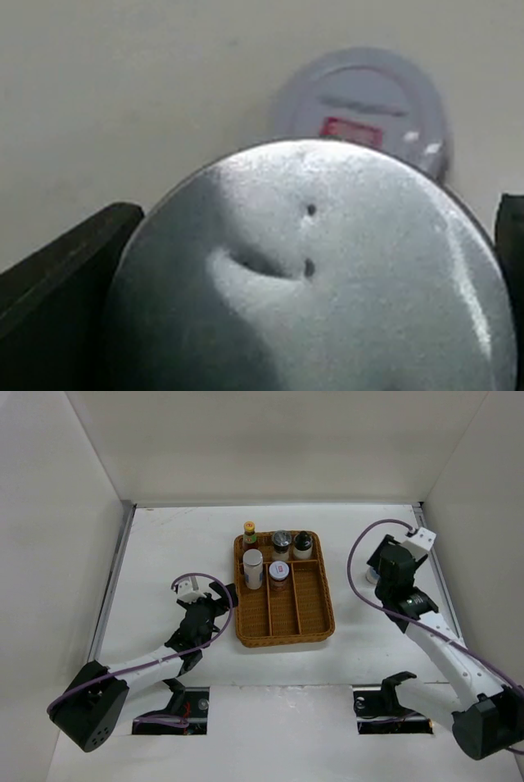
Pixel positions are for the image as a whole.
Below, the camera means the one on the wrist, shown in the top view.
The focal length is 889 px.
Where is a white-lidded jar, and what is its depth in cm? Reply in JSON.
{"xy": [363, 111], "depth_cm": 30.0}
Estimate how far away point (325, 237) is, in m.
0.117
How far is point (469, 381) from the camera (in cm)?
11.2
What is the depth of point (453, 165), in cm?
39.0
